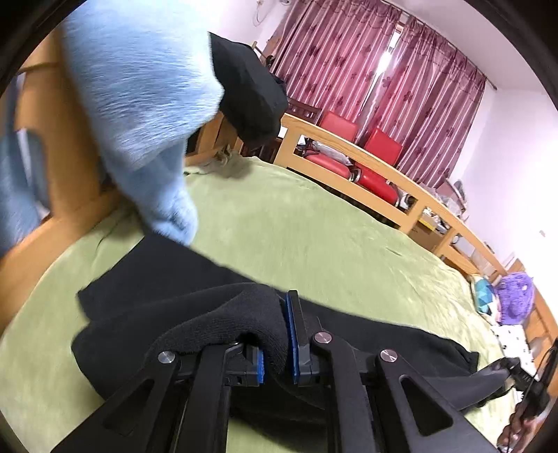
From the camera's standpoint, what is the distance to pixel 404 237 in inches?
34.21

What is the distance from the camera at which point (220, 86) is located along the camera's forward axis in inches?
10.59

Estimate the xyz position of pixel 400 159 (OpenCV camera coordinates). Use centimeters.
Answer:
(133.1, -87.8, 189.9)

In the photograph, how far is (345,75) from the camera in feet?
5.16

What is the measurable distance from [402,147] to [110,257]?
233.4cm

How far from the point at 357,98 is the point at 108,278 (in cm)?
231.3

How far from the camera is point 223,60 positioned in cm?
35.4

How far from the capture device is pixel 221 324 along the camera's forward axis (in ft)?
0.26

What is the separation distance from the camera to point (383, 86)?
1522mm

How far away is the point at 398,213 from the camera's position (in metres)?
0.86

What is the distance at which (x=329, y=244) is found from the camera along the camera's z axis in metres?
0.58

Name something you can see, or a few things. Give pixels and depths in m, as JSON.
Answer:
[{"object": "black pants", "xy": [167, 289], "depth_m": 0.270}]

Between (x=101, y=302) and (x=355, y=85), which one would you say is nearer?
(x=101, y=302)

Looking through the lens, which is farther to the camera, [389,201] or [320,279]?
[389,201]

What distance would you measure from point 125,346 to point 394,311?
54.6cm

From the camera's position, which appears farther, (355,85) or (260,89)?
(355,85)

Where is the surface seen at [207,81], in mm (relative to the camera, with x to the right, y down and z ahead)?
(-98, -230, 233)

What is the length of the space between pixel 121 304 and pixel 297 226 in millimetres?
470
